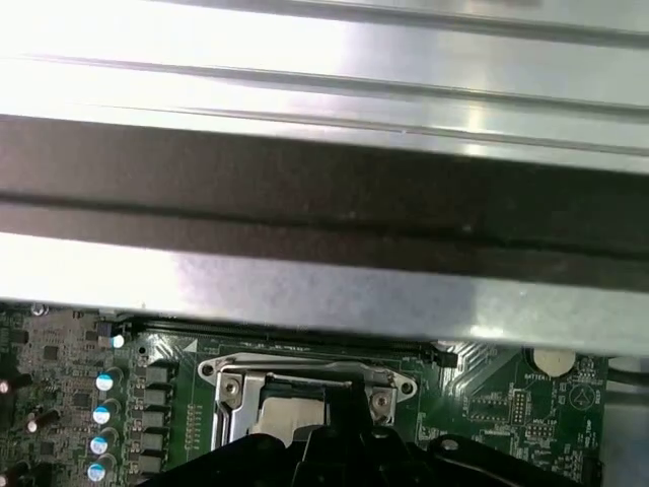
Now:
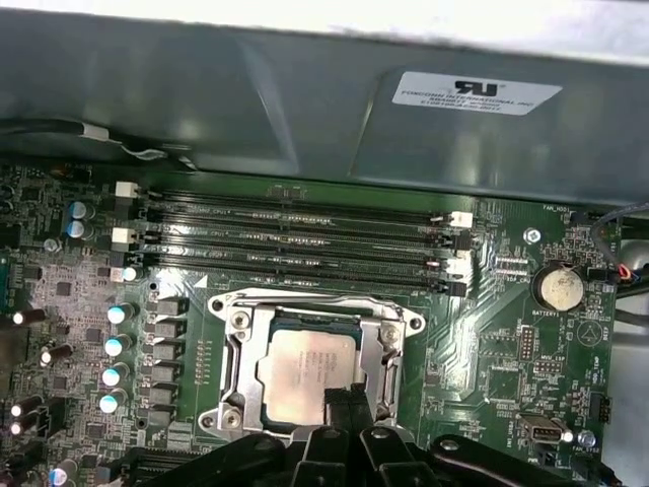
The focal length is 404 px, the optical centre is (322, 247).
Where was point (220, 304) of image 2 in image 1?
[210, 369]
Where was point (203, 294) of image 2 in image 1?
[193, 358]
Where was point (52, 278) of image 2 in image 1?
[38, 342]
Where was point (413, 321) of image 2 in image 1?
[404, 385]
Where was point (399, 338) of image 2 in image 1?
[390, 404]
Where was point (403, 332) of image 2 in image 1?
[394, 397]
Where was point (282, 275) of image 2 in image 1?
[272, 340]
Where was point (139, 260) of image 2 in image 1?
[127, 329]
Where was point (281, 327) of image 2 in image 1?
[271, 394]
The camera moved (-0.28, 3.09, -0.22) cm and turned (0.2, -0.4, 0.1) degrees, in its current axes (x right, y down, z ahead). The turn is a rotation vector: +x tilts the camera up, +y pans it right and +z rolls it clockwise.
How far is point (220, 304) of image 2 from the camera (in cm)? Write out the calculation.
Match in image 1: (210, 369)
Lens distortion: small
Without the rotation = (210, 369) rotated by (-0.2, 0.4, -0.1) degrees = (213, 370)
Parallax in y = 370 − 304 = 66 px
Pixels from centre = 370 − 247 = 123 px
Depth = (focal length × move down − pixels from centre × move ahead) ÷ parallax = (404 × 3.09 − 123 × (-0.22)) ÷ 66 = (1248.36 − (-27.06)) ÷ 66 = 1275.42 ÷ 66 = 19.3 cm
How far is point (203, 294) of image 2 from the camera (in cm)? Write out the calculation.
Match in image 1: (193, 358)
Lens distortion: small
Without the rotation = (193, 358) rotated by (-0.2, 0.4, -0.1) degrees = (196, 359)
Parallax in y = 359 − 294 = 65 px
Pixels from centre = 359 − 247 = 112 px
Depth = (focal length × move down − pixels from centre × move ahead) ÷ parallax = (404 × 3.09 − 112 × (-0.22)) ÷ 65 = (1248.36 − (-24.64)) ÷ 65 = 1273 ÷ 65 = 19.6 cm
